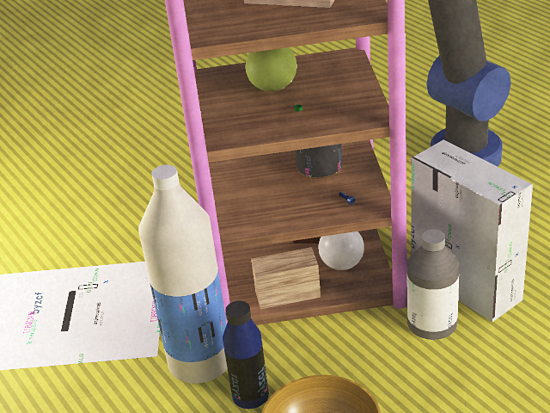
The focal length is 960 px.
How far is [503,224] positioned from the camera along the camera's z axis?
1.222 m

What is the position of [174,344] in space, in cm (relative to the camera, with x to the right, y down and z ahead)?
(-12.9, 17.8, 123.7)

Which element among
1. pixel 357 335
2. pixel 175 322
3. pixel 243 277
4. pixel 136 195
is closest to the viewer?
pixel 175 322

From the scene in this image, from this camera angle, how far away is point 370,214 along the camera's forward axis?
1278 mm

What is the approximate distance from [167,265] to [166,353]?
0.564 ft

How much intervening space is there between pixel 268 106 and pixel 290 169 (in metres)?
0.154

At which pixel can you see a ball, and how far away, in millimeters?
[341,249], 1365 millimeters

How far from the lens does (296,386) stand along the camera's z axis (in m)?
1.195

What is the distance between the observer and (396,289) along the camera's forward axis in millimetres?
1334

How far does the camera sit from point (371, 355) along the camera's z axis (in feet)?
4.215

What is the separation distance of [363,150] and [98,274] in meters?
0.448

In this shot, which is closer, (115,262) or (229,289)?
(229,289)

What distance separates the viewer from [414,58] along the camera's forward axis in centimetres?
194.0

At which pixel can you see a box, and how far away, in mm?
[474, 223], 1251 mm

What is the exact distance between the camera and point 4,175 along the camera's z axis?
1.722 metres

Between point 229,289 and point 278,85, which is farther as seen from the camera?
point 229,289

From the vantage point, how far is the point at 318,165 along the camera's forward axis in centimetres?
133.7

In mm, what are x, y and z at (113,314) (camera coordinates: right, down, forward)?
(-237, 157, 1397)

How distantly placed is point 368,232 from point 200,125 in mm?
427
